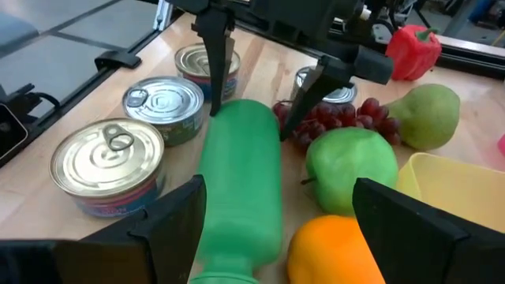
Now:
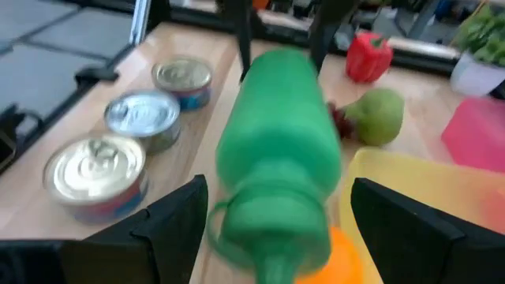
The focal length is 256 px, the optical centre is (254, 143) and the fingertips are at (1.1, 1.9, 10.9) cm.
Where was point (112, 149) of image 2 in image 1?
[128, 138]
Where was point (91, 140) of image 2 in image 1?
[105, 126]
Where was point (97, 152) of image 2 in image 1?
[111, 140]
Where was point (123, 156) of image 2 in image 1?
[140, 146]
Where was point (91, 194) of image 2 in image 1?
[103, 186]
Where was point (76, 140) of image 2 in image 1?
[90, 126]
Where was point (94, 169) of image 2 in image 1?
[107, 158]
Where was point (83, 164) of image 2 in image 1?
[95, 152]
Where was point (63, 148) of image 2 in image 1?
[75, 134]
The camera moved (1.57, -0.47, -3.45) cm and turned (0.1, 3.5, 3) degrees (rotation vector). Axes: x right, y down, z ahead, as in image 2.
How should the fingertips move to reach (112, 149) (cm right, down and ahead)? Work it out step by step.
Match in image 1: (128, 138)
Lens distortion: small
Corrected for the turn = (128, 138) rotated by (-0.1, -3.5, -3) degrees = (108, 146)
Disparity in x = 108 - 112 = -4 px, too small to triangulate
Depth by eye ≈ 25.6 cm
Right of the camera = (x - centre x) · depth / focal length = (112 - 254) · 25.6 / 256 = -14.2 cm
Down from the camera = (y - centre y) · depth / focal length = (149 - 143) · 25.6 / 256 = 0.6 cm
From the fingertips = (right, down, depth) - fingertips = (-14.2, 0.6, 25.6) - (1.1, 1.9, 10.9) = (-15.3, -1.3, 14.7) cm
Between the fingers? no
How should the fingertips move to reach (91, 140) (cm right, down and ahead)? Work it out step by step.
Match in image 1: (105, 126)
Lens distortion: small
Corrected for the turn = (105, 126) rotated by (-0.1, -3.5, -3) degrees = (83, 134)
Disparity in x = 83 - 91 = -8 px, too small to triangulate
Depth by eye ≈ 26.0 cm
Right of the camera = (x - centre x) · depth / focal length = (91 - 254) · 26.0 / 256 = -16.6 cm
Down from the camera = (y - centre y) · depth / focal length = (140 - 143) · 26.0 / 256 = -0.3 cm
From the fingertips = (right, down, depth) - fingertips = (-16.6, -0.3, 26.0) - (1.1, 1.9, 10.9) = (-17.7, -2.2, 15.1) cm
Between the fingers? no
